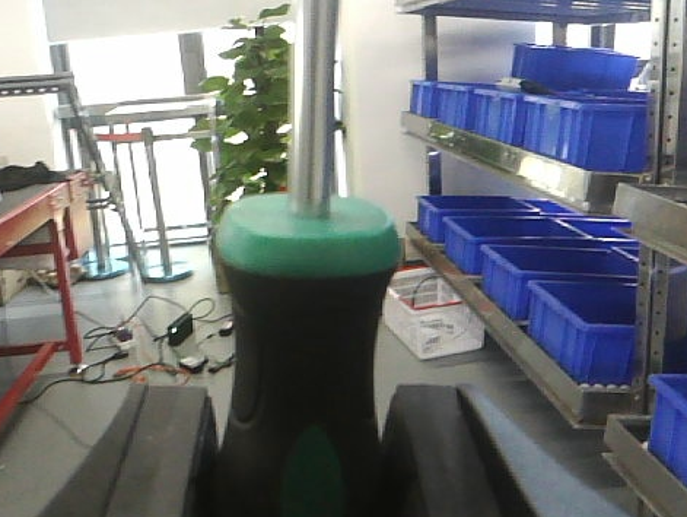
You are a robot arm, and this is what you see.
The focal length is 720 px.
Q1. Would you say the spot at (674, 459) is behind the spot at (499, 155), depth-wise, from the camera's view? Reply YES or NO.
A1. NO.

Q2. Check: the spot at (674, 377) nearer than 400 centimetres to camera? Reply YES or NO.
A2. YES.

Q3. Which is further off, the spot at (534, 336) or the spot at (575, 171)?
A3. The spot at (534, 336).

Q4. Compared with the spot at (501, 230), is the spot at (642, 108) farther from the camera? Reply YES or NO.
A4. NO.

